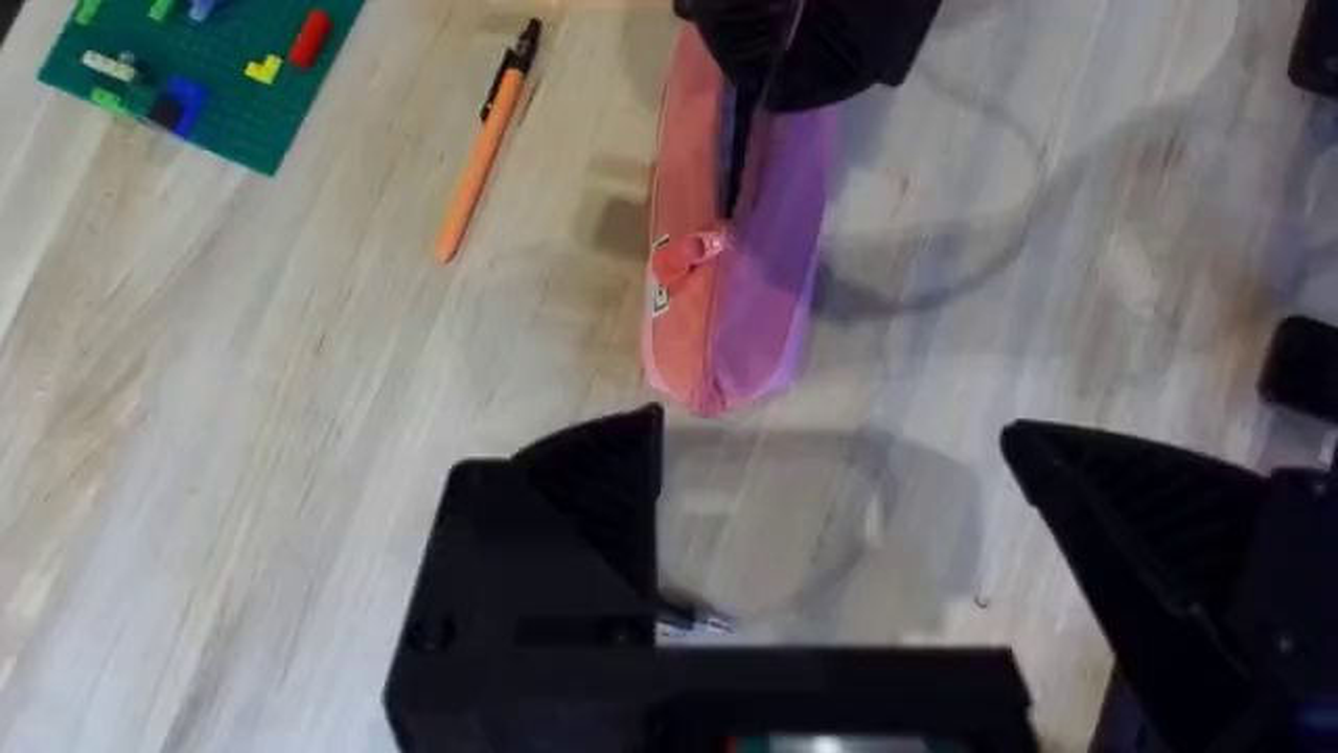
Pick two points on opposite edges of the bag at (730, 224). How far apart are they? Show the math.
True span ≈ 7.8 cm
Edges: (651, 213), (817, 236)
Span in the image = sqrt((817 - 651)^2 + (236 - 213)^2) = 168 px
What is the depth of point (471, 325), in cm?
40.9
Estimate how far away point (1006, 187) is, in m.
0.405
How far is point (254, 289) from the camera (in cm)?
41.9
